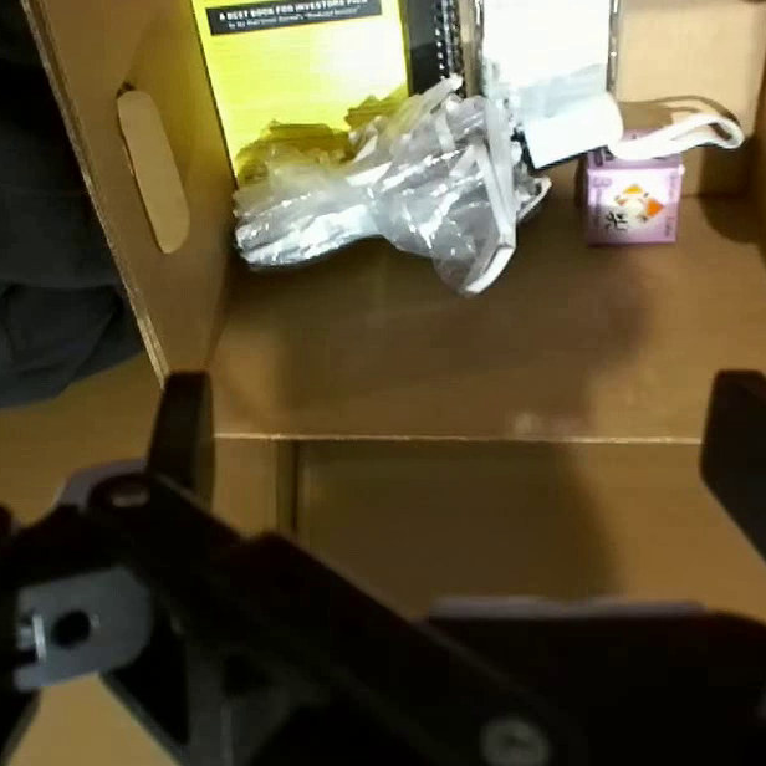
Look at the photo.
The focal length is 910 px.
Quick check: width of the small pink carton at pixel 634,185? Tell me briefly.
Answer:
I'd estimate 6.2 cm.
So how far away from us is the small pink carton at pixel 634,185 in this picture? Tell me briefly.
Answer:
Roughly 63.7 cm.
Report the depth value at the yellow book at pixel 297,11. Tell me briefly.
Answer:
Roughly 62.1 cm from the viewpoint.
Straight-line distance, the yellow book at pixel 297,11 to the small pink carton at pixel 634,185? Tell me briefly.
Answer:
26.3 cm or so.
